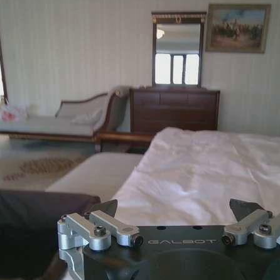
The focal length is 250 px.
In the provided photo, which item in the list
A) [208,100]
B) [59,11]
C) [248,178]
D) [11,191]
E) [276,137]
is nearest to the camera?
[11,191]

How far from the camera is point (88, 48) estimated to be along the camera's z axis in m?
3.826

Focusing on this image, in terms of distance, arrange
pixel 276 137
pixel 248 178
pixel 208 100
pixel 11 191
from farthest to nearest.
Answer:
1. pixel 208 100
2. pixel 276 137
3. pixel 248 178
4. pixel 11 191

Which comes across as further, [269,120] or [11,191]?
[269,120]

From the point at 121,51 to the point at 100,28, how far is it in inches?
17.79

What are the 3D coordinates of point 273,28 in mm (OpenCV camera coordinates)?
(1824, -1536, 3265)

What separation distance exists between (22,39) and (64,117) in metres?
1.360

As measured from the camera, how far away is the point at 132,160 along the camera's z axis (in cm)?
166.9

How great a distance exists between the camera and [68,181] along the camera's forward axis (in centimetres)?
132.5

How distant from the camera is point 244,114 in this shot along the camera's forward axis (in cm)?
357.5

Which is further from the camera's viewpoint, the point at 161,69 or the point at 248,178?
the point at 161,69

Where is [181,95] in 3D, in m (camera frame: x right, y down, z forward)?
(0.547, -0.583, 3.209)

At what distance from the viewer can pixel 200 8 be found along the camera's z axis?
3.399m

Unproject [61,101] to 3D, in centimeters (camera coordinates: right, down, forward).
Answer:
(-123.1, -61.0, 405.8)

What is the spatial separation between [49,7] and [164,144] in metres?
3.478

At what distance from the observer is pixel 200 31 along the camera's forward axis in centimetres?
342.7

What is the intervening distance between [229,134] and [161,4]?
8.609 feet

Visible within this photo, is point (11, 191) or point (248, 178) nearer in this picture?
point (11, 191)

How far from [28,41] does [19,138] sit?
4.998 feet

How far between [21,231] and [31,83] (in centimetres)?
387.5

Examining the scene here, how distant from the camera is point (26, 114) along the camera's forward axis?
3.840 metres

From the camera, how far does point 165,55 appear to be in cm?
358.6

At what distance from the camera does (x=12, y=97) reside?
424.0 cm
